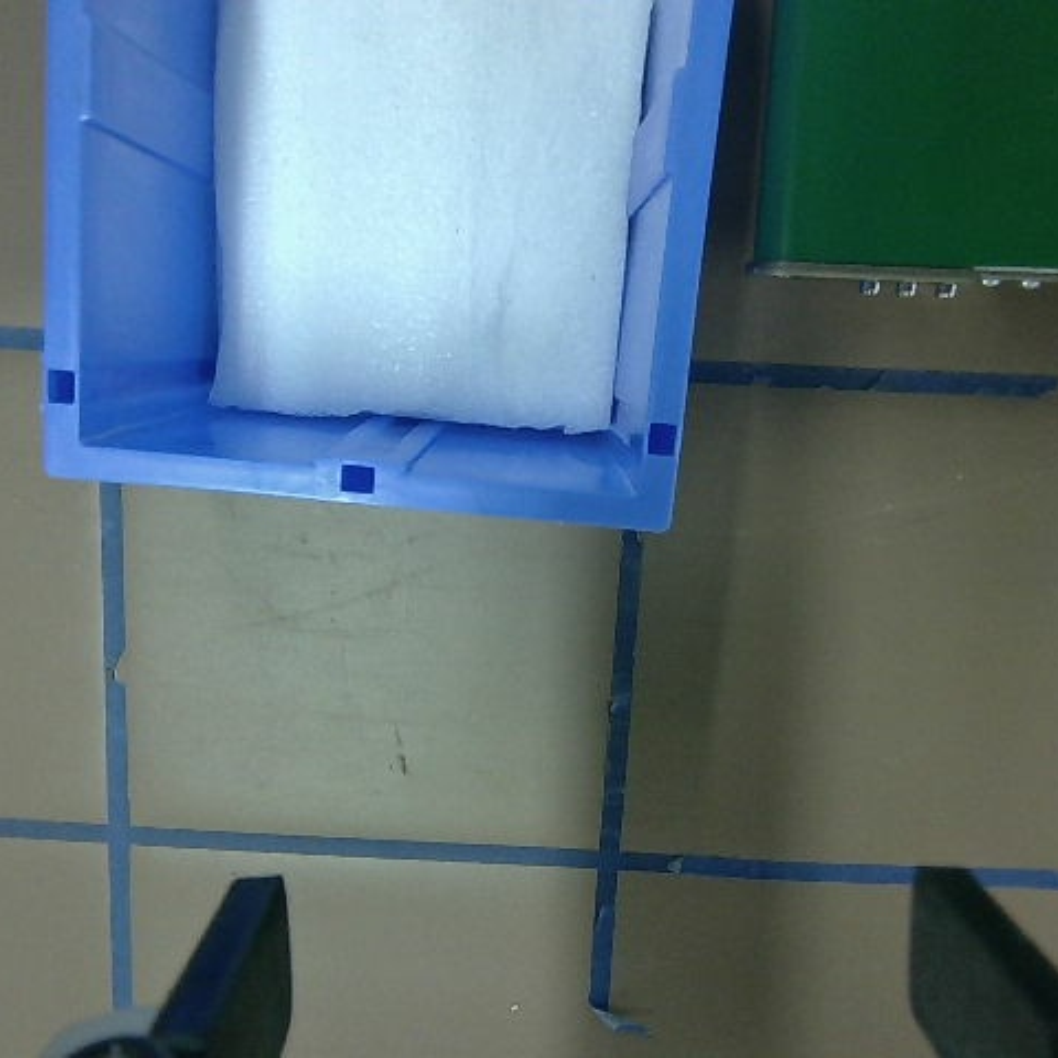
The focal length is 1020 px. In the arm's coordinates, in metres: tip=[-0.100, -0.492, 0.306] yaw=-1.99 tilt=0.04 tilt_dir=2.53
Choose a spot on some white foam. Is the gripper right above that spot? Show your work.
White foam: at (426, 153)
Where the gripper would land: (549, 557)
Offset right in the picture: about -0.047 m
Offset up in the picture: about 0.170 m
Picture right, in the arm's axes = (cos(yaw), sin(yaw)) = (cos(-1.99), sin(-1.99)) = (-0.407, -0.913)
Picture up, in the arm's axes = (-sin(yaw), cos(yaw)) = (0.913, -0.407)
Move = offset right * picture right + offset up * picture up = -0.047 * (-0.407, -0.913) + 0.170 * (0.913, -0.407) = (0.174, -0.026) m
Target = tip + move = (-0.100, -0.492) + (0.174, -0.026) = (0.074, -0.518) m
Distance to move = sqrt(0.174^2 + (-0.026)^2) = 0.176 m
Lined up (within 0.02 m)? 0.176 >= 0.02, so no
